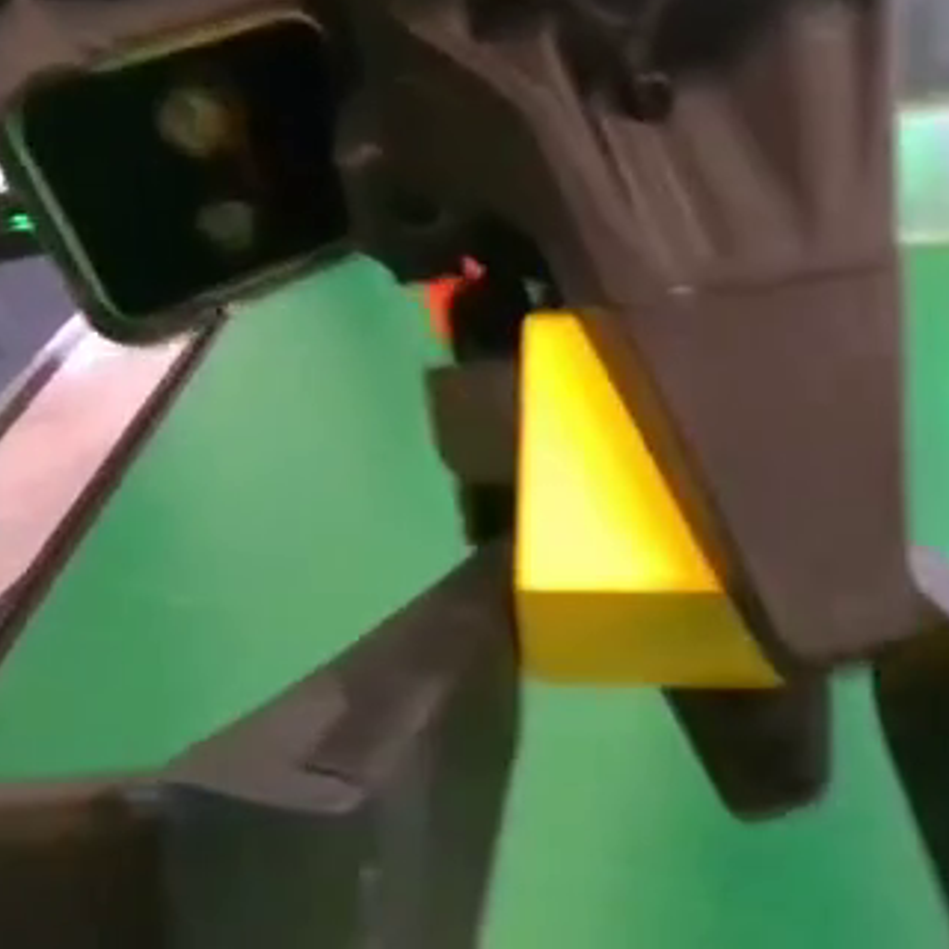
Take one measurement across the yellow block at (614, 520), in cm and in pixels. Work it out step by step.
Actual span ~ 1.6 cm
Endpoints: (517, 575), (669, 490)
Span in the image = sqrt((669 - 517)**2 + (575 - 490)**2) = 174 px
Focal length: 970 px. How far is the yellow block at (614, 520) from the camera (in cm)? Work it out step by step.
Depth = focal length * actual span / span in the image = 970 * 1.6 / 174 = 8.9 cm
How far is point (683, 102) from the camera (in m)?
0.100
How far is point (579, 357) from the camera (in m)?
0.095
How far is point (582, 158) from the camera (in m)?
0.095
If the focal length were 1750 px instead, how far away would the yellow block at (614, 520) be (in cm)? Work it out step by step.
Depth = focal length * actual span / span in the image = 1750 * 1.6 / 174 = 16.1 cm
